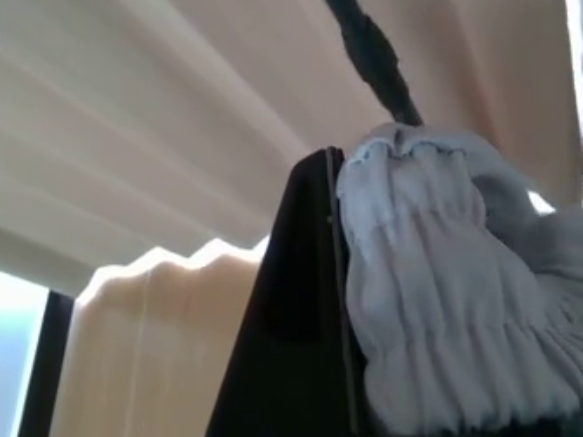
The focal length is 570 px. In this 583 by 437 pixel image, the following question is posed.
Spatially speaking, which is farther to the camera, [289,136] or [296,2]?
[289,136]

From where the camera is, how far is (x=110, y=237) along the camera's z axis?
137.7 cm

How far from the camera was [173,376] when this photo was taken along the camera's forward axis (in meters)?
1.426

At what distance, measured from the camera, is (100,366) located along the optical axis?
155.1 cm

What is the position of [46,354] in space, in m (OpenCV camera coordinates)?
(-0.659, 0.361, 1.556)

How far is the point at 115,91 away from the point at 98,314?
97.1 cm

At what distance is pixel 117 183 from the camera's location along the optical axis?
42.90 inches

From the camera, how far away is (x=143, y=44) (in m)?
0.743

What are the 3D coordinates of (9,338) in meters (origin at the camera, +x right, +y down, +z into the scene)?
(-0.719, 0.303, 1.477)

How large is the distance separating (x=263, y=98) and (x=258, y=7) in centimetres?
15.2

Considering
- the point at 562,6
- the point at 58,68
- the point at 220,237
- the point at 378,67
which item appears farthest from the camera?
the point at 220,237

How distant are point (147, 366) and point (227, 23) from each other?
1.059m

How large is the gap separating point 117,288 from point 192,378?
38.0cm

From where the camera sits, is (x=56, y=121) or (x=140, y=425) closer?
(x=56, y=121)

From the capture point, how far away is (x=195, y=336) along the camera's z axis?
1.437 m

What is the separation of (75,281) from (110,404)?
13.37 inches

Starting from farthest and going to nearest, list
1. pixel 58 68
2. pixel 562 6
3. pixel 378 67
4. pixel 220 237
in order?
pixel 220 237
pixel 58 68
pixel 562 6
pixel 378 67

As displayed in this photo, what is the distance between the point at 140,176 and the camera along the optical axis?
41.38 inches

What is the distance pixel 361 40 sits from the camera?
41.0cm

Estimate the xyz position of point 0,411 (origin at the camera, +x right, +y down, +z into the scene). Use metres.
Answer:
(-0.701, 0.463, 1.405)

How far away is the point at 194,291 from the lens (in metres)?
1.482

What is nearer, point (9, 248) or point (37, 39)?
point (37, 39)

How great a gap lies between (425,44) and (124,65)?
0.400 meters
